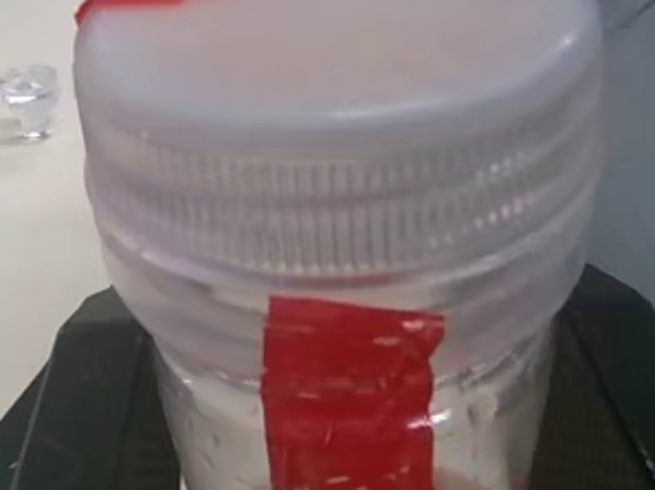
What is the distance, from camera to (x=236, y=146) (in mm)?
54

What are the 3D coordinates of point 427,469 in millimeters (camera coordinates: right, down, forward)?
(7, 16, 65)

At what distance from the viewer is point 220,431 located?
67 millimetres

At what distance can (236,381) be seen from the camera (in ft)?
0.207

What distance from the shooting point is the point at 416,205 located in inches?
2.18

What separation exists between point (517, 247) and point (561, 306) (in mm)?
14

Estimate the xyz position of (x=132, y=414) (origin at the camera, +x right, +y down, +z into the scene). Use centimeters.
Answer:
(-1.5, 1.3, 6.6)

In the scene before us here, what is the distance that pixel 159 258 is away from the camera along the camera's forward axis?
2.38 inches

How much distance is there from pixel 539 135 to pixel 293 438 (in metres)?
0.027

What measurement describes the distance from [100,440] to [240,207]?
2.1cm

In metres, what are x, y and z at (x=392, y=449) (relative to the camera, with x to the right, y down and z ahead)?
(0.004, 0.014, 0.062)

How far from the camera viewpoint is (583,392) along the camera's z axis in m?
0.069

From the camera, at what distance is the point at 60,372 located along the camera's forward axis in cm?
6.8

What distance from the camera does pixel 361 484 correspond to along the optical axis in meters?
0.064

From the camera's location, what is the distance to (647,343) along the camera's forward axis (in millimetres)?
71

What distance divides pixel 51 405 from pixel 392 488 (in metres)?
0.026

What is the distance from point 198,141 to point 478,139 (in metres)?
0.018
